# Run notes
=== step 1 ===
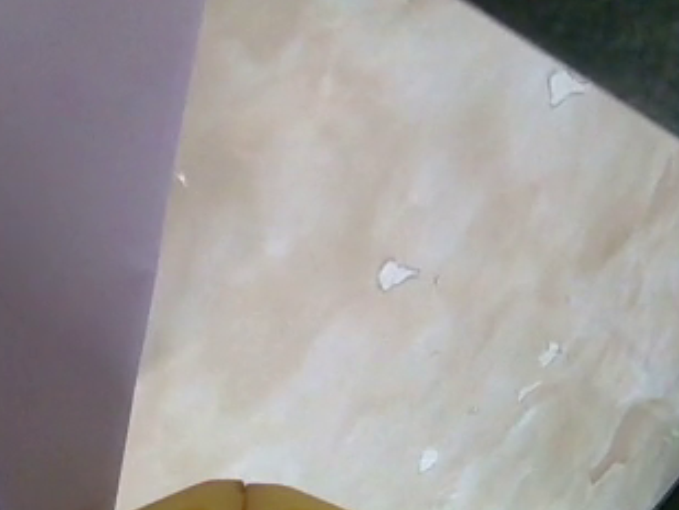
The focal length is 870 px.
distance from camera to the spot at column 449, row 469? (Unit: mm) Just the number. 193
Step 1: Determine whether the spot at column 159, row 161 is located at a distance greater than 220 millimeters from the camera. No
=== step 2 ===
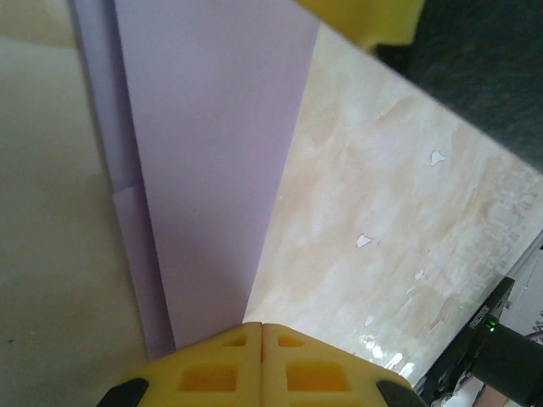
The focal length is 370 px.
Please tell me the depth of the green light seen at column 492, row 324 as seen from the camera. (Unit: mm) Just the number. 379
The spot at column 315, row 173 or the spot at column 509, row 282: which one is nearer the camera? spot at column 315, row 173
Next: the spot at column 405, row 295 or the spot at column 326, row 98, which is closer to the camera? spot at column 326, row 98
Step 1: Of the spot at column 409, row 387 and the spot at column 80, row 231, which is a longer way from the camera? spot at column 409, row 387
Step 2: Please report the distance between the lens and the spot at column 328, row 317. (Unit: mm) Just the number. 138
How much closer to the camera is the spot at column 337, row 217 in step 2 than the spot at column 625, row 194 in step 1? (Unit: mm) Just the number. 95
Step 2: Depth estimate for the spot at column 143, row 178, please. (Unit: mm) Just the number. 64
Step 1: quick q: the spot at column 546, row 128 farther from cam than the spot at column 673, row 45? Yes
